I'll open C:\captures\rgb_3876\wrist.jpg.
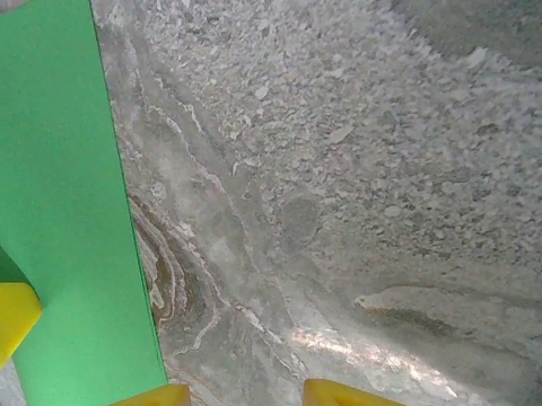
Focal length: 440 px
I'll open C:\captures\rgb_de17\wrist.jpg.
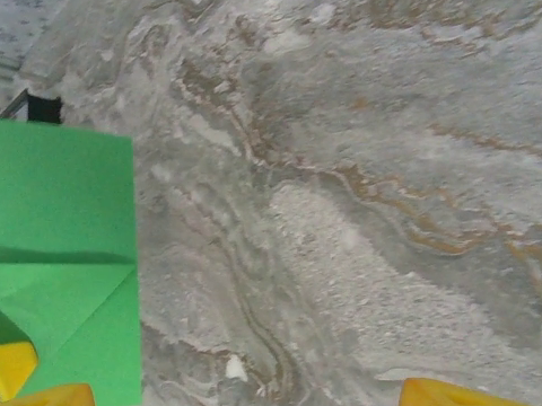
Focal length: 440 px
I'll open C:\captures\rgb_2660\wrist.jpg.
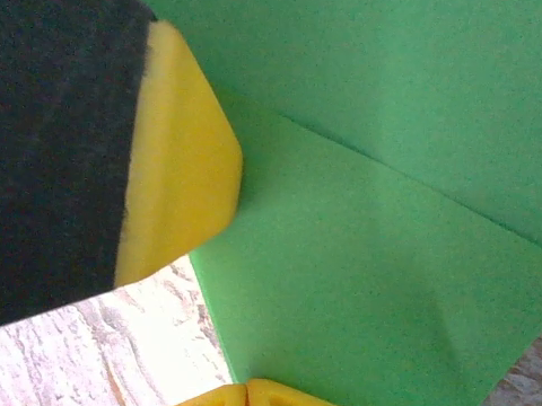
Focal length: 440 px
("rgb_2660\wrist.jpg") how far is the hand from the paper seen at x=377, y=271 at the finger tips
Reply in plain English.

3.9 cm from the fingertips.

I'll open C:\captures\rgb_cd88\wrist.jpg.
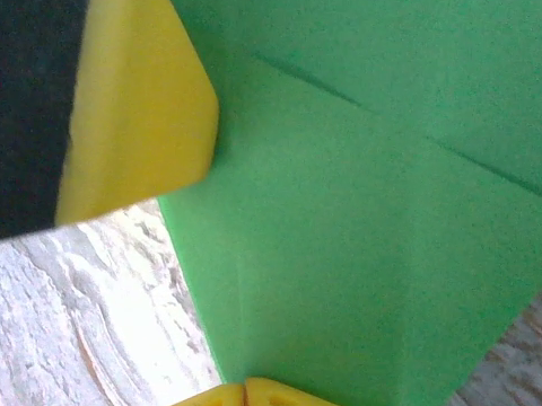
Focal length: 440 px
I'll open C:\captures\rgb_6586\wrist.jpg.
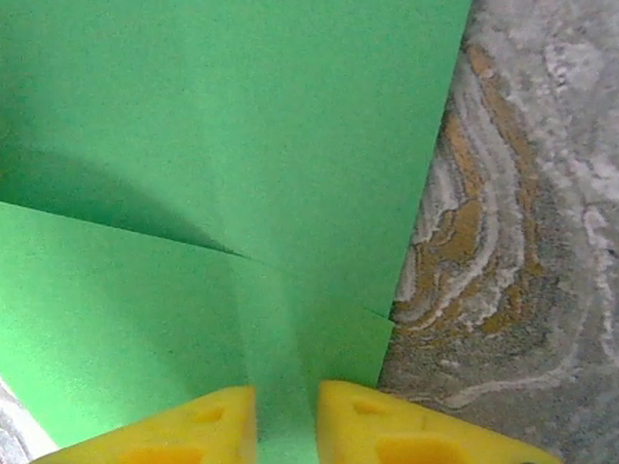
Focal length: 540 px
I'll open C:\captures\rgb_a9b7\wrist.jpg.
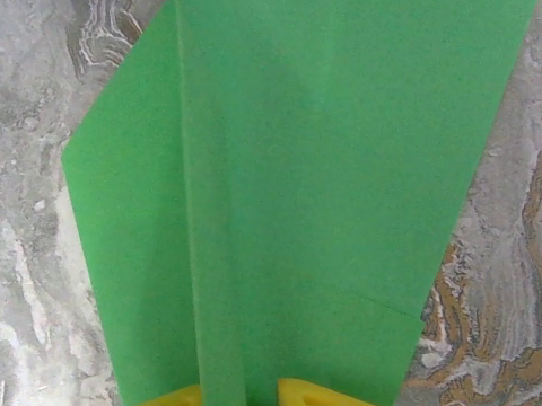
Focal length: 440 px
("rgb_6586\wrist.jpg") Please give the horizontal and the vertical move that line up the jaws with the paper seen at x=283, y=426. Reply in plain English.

Slide 0.1 cm to the left and 0.5 cm down.

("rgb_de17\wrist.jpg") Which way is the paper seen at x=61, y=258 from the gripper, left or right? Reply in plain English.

That's left.

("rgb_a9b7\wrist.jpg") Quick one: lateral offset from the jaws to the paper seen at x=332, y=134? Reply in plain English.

Probably 2.2 cm to the right.

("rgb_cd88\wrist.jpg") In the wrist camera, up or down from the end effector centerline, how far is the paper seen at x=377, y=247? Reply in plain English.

I'd say 3.7 cm up.

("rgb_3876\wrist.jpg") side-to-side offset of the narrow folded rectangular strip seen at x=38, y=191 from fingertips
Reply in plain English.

8.2 cm to the left, roughly.

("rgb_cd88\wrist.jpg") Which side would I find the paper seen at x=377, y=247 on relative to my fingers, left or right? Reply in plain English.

That's right.

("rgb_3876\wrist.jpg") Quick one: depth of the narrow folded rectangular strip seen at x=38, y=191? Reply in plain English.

Approximately 17.6 cm.

